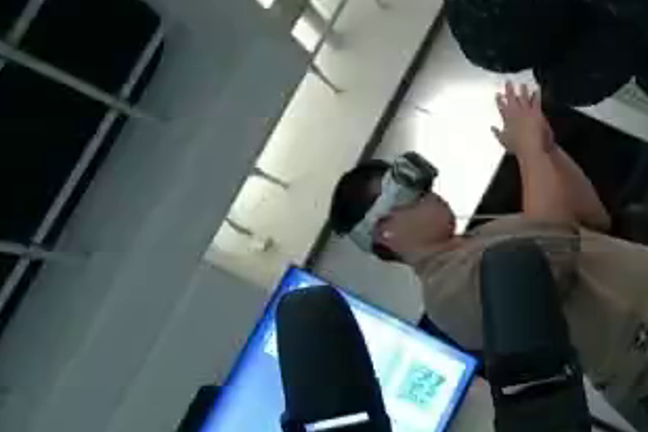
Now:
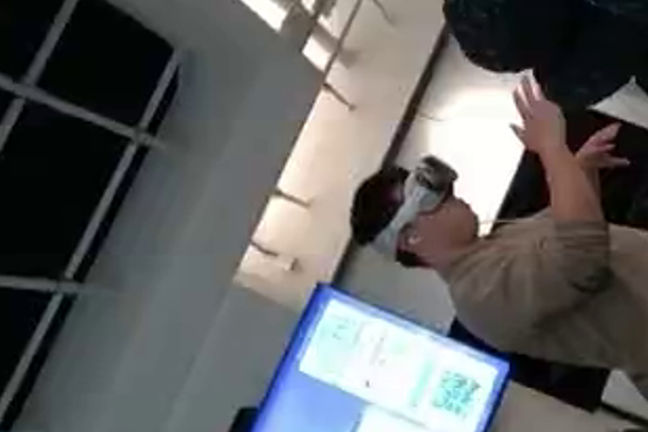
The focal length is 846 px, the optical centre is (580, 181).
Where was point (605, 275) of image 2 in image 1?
[574, 281]
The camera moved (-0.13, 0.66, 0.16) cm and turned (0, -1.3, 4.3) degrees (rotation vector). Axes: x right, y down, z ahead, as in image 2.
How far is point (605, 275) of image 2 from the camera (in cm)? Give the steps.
Match in image 1: (574, 281)
Lens distortion: small
Without the rotation = (574, 281) rotated by (0, 1.3, -4.3) degrees = (601, 280)
Disparity in y = 280 - 275 = 5 px, too small to triangulate
Depth by eye ~ 137.0 cm
